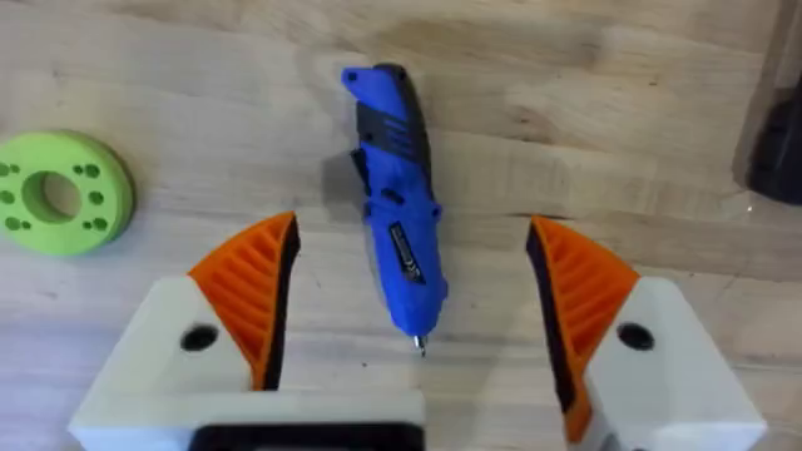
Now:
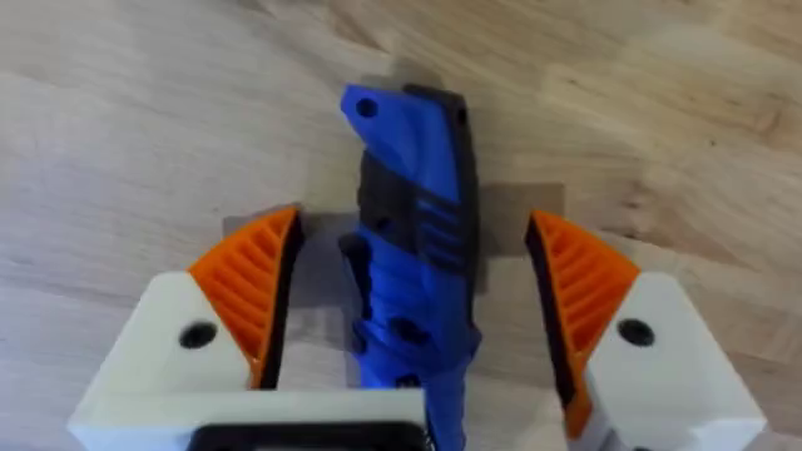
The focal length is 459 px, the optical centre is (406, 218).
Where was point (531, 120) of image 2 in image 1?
[450, 79]
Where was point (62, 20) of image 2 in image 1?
[196, 63]
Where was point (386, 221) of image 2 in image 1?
[371, 134]
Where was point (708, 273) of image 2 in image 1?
[581, 158]
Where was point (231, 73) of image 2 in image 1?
[283, 77]
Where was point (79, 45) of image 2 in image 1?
[205, 74]
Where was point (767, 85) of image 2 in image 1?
[581, 39]
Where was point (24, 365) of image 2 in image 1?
[179, 268]
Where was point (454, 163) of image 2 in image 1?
[402, 95]
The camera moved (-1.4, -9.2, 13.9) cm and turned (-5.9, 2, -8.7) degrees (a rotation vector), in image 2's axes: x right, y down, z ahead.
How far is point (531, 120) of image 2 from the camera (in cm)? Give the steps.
Match in image 1: (450, 79)
Lens distortion: small
With the camera's turn undone = (450, 79) rotated by (5.9, -2, 8.7) degrees = (460, 34)
Parallax in y = 34 - 120 = -86 px
Pixels from centre = 34 - 218 = -184 px
Depth = (focal length × move down - pixels from centre × move ahead) / parallax = (459 × (-9.2) - (-184) × 13.9) / (-86) = (-4222.8 - (-2557.6)) / (-86) = -1665.2 / (-86) = 19.4 cm
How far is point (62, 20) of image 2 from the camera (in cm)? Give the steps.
Match in image 1: (196, 63)
Lens distortion: small
With the camera's turn undone = (196, 63) rotated by (5.9, -2, 8.7) degrees = (198, -28)
Parallax in x = 198 - 62 = 136 px
Pixels from centre = 198 - 406 = -208 px
Depth = (focal length × move right - pixels from centre × move ahead) / parallax = (459 × (-1.4) - (-208) × 13.9) / 136 = (-642.6 - (-2891.2)) / 136 = 2248.6 / 136 = 16.5 cm
